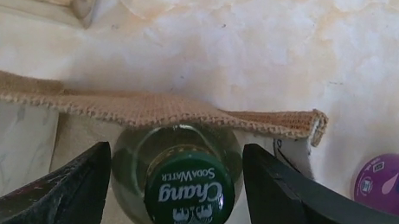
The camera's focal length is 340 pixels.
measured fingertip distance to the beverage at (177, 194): 2.1 inches
